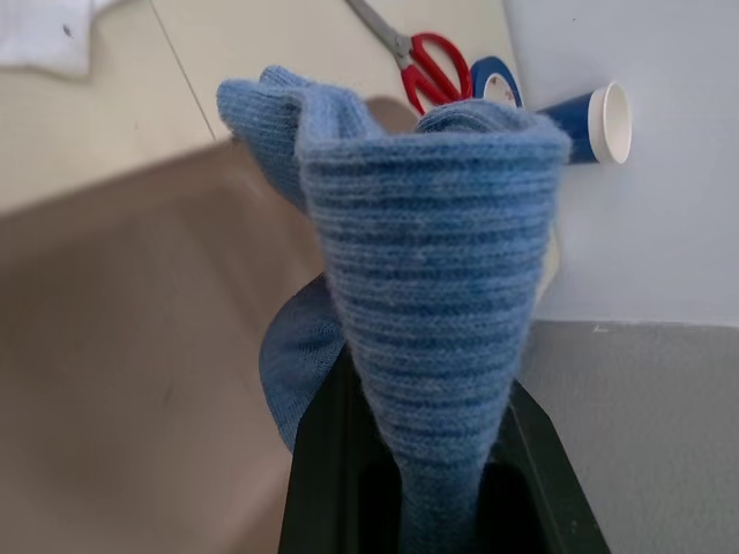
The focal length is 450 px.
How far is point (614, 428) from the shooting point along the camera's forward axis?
0.456m

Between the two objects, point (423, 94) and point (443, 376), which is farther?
point (423, 94)

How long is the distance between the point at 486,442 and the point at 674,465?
0.459 m

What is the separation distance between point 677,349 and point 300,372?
22.07 inches

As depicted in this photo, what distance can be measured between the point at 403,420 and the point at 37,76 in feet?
0.587

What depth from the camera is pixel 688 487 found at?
0.383m

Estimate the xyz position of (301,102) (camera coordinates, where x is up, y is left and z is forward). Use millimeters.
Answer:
(27, 10, 69)

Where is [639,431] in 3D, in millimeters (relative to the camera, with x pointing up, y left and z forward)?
(-155, -270, 444)

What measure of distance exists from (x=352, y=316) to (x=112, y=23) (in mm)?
188

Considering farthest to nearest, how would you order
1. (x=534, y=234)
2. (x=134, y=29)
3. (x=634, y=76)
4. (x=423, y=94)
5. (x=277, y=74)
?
(x=634, y=76), (x=423, y=94), (x=134, y=29), (x=277, y=74), (x=534, y=234)

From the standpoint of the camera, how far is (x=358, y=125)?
6.4 centimetres

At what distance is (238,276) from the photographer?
22.6cm

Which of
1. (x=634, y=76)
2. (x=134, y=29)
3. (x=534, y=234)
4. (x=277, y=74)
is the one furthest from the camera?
(x=634, y=76)

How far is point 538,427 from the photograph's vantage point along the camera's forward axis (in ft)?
0.208

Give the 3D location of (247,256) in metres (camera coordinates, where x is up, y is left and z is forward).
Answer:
(0.010, 0.061, 0.228)

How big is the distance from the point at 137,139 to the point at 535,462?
185 millimetres

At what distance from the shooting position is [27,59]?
15.3cm

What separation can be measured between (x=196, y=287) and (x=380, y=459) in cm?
17.3

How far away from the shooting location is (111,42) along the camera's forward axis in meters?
0.176

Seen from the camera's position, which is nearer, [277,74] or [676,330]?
[277,74]

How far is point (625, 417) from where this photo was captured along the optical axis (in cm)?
46.3

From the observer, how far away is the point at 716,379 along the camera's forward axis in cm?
46.3

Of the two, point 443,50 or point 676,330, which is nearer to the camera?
point 443,50
